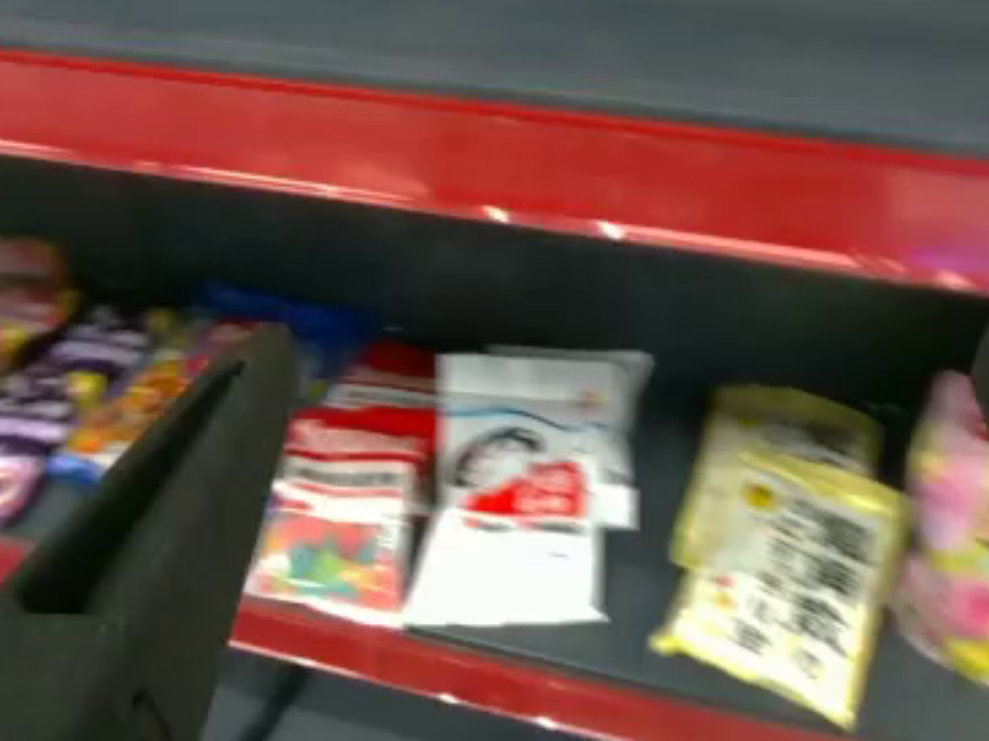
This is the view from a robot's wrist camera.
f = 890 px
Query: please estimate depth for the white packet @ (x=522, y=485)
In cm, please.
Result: 66.7 cm.
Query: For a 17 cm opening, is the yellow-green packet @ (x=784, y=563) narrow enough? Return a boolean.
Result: True
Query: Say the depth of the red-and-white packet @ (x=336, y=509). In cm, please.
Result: 67.2 cm.
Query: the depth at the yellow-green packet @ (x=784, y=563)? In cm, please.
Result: 63.6 cm.
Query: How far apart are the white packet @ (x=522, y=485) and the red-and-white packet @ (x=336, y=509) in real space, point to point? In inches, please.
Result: 5.6 in.
